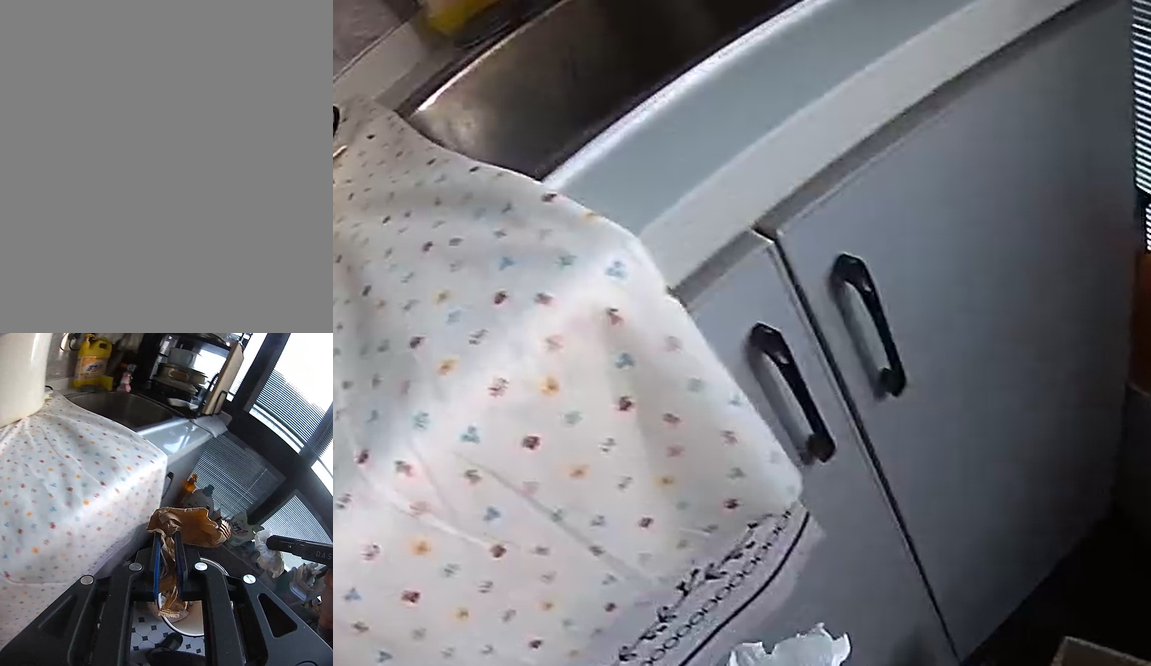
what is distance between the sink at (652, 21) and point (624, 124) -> About 33.5 cm.
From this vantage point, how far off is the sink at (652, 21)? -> Close to 65.2 cm.
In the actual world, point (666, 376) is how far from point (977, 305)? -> Looks like 26.2 cm.
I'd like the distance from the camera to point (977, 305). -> Depth: 49.8 cm.
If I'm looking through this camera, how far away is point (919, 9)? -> Close to 36.1 cm.
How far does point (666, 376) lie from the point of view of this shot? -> Approximately 32.6 cm.
